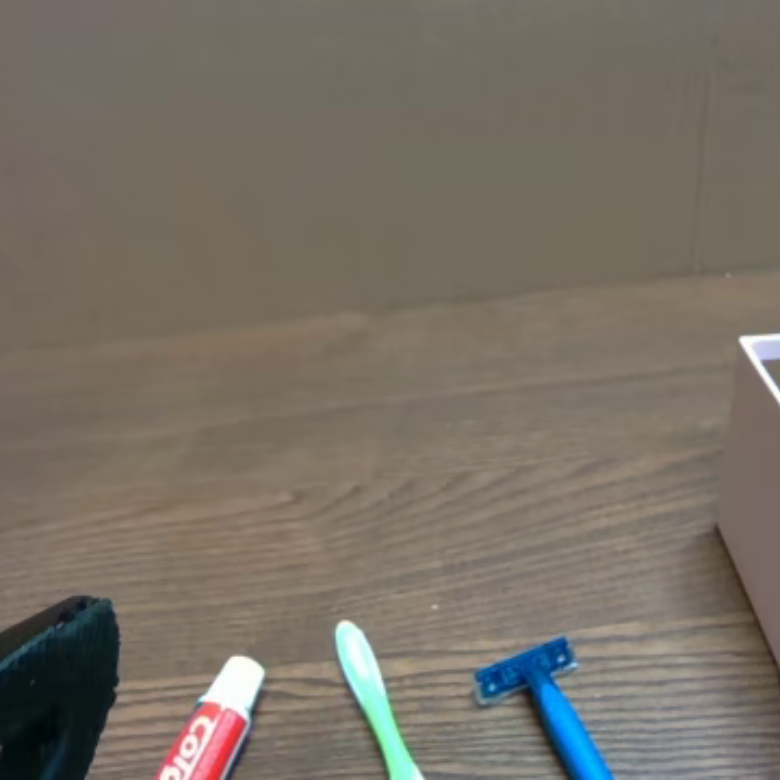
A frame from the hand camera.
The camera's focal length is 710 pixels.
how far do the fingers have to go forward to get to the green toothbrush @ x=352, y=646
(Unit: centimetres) 14.7 centimetres
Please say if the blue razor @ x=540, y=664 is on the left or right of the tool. right
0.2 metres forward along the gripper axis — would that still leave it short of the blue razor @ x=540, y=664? no
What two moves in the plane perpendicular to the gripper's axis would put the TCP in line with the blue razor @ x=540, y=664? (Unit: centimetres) right by 3.7 centimetres, down by 14.4 centimetres
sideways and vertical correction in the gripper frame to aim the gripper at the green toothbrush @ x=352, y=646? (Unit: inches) left by 1.6 inches, down by 6.0 inches
